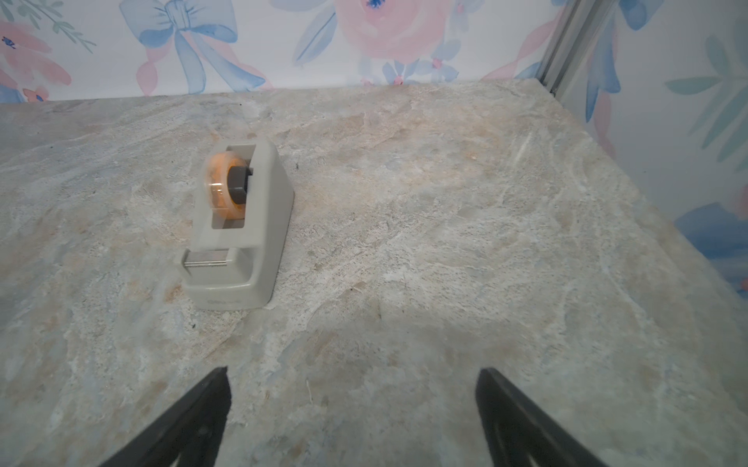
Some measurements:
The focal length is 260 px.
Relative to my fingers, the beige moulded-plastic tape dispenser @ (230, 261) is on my left.
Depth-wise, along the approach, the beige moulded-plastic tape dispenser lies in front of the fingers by 7 cm.
